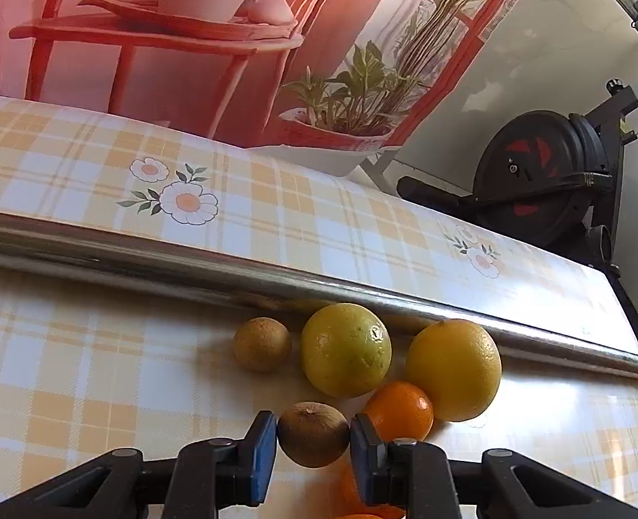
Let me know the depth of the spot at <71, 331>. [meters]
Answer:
Estimated at 0.18 m.
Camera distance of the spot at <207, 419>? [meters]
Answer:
0.19 m from the camera.
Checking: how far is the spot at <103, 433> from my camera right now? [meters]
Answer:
It's roughly 0.16 m from the lens.
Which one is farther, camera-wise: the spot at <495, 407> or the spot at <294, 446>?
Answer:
The farther one is the spot at <495, 407>.
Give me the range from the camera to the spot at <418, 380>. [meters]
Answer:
That's 0.23 m.
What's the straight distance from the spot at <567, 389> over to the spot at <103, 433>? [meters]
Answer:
Straight line: 0.36 m.
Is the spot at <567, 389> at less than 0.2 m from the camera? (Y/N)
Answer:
N
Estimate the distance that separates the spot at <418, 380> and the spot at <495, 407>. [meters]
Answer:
The distance is about 0.09 m.
